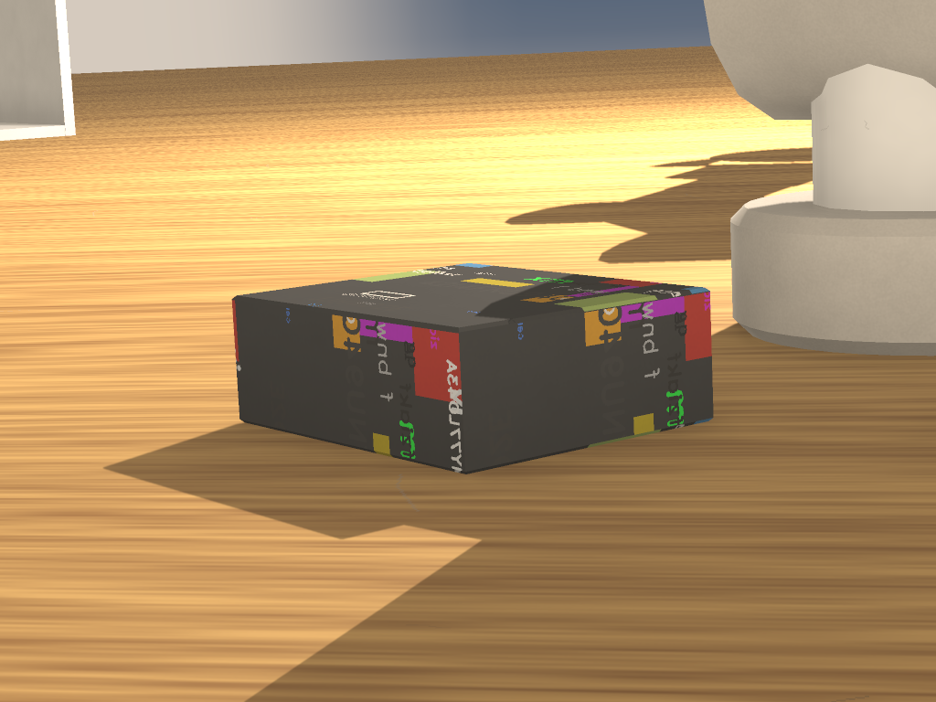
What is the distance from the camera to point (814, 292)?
0.526 meters

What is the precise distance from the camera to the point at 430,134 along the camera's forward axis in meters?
1.641

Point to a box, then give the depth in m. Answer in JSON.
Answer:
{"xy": [474, 363], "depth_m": 0.405}

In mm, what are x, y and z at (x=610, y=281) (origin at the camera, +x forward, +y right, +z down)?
(462, 32, -16)

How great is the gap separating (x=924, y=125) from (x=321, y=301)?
17.6cm

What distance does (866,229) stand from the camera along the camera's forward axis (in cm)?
51.6

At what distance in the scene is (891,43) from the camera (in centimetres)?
52.1

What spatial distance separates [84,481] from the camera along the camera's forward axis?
0.418 metres

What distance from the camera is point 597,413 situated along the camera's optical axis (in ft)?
1.400

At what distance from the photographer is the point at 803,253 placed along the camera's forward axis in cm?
52.7

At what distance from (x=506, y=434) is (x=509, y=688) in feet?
0.455

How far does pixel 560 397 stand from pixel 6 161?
1201mm

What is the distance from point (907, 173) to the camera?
0.531 m

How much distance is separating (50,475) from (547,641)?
16.3 centimetres

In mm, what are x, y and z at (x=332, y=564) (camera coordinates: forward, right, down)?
(344, -23, 36)

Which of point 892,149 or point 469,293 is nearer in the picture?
point 469,293

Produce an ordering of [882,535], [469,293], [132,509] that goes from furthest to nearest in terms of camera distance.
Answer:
[469,293]
[132,509]
[882,535]

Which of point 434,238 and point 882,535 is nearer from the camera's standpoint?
point 882,535
